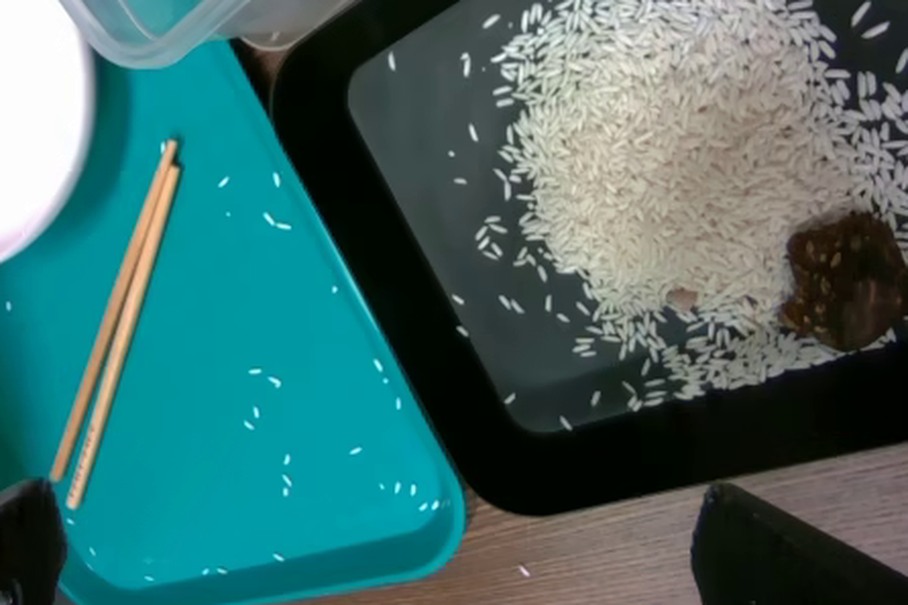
Estimate the gripper-frame move that brings the fingertips to the teal tray located at x=188, y=524. Measure in millimetres.
Left: 107 mm; down: 212 mm; forward: 207 mm
tcp to the chopstick located at x=169, y=147 along the approach axis, how far
Measure in millimetres.
About 215 mm
How far should the hand move laterally to line up with the chopstick located at x=169, y=147, in millimetres?
Left: 92 mm
